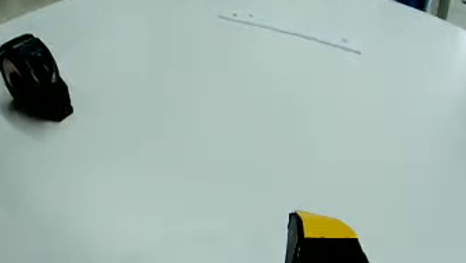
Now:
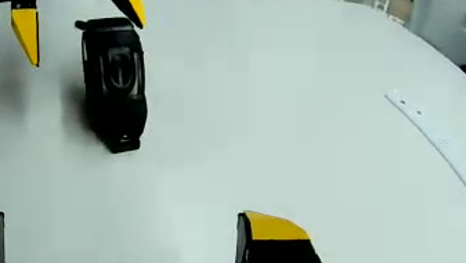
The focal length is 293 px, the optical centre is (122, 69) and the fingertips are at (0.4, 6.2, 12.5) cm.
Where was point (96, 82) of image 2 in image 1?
[26, 82]
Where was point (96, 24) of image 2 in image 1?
[10, 43]
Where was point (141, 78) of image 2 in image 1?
[55, 66]
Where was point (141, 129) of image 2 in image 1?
[69, 99]
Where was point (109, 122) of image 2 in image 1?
[46, 104]
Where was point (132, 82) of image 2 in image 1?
[51, 71]
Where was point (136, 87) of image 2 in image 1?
[54, 74]
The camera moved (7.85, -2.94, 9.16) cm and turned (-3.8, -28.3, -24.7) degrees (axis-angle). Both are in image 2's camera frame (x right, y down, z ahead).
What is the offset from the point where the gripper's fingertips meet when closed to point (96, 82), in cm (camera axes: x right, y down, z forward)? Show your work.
In image 1: (26, 82)
Lens distortion: small
Without the rotation = (26, 82) rotated by (3.8, 28.3, 24.7) degrees = (178, 53)
Shift in x = 178 − 96 = 82 px
Pixels from centre = 178 − 122 = 56 px
Depth = (focal length × move right − pixels from centre × move ahead) ÷ shift = (293 × 7.85 − 56 × 9.16) ÷ 82 = (2300.05 − 512.96) ÷ 82 = 1787.09 ÷ 82 = 21.8 cm
Right of the camera = (x − centre x) × depth ÷ focal length = (96 − 122) × 21.8 ÷ 293 = -1.9 cm
Down from the camera = (y − centre y) × depth ÷ focal length = (82 − 69) × 21.8 ÷ 293 = 1.0 cm
From the fingertips = (right, down, depth) − fingertips = (-1.9, 1.0, 21.8) − (0.4, 6.2, 12.5) = (-2.3, -5.2, 9.3) cm
Is that point where the fingertips would close? no
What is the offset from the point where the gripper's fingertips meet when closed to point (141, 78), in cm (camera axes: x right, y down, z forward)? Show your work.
In image 1: (55, 66)
Lens distortion: small
Without the rotation = (55, 66) rotated by (3.8, 28.3, 24.7) degrees = (210, 50)
Shift in x = 210 − 141 = 69 px
Pixels from centre = 210 − 122 = 88 px
Depth = (focal length × move right − pixels from centre × move ahead) ÷ shift = (293 × 7.85 − 88 × 9.16) ÷ 69 = (2300.05 − 806.08) ÷ 69 = 1493.97 ÷ 69 = 21.7 cm
Right of the camera = (x − centre x) × depth ÷ focal length = (141 − 122) × 21.7 ÷ 293 = 1.4 cm
Down from the camera = (y − centre y) × depth ÷ focal length = (78 − 69) × 21.7 ÷ 293 = 0.7 cm
From the fingertips = (right, down, depth) − fingertips = (1.4, 0.7, 21.7) − (0.4, 6.2, 12.5) = (1.0, -5.5, 9.2) cm
Is that point where the fingertips would close? no
